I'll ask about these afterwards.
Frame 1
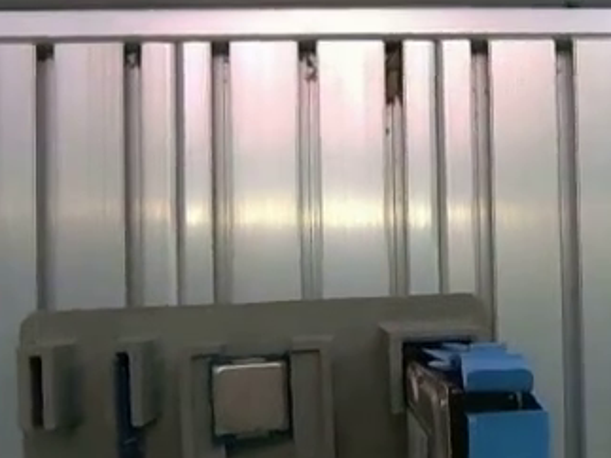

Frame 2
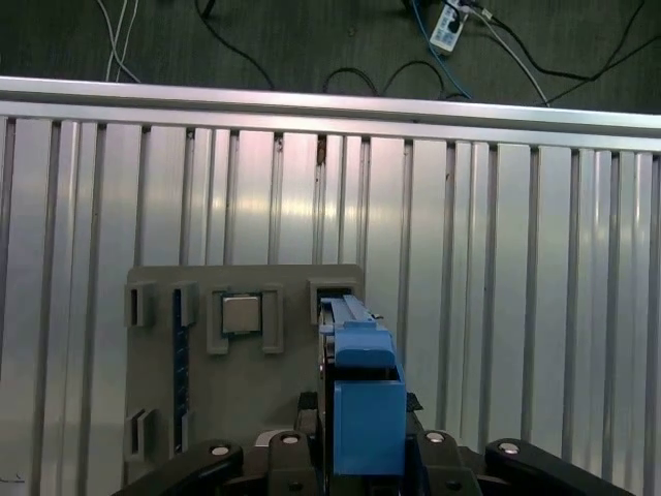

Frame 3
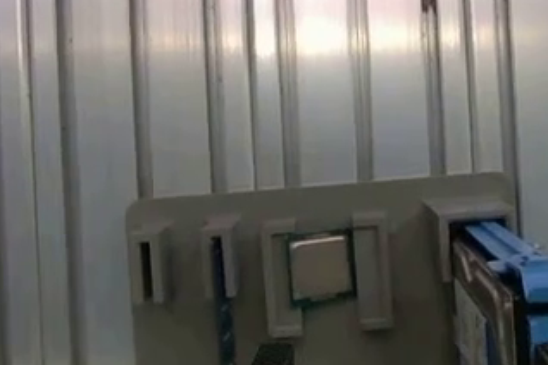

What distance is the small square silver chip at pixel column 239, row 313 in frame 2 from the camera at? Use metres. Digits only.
0.350
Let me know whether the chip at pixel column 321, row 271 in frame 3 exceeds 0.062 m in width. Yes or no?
No.
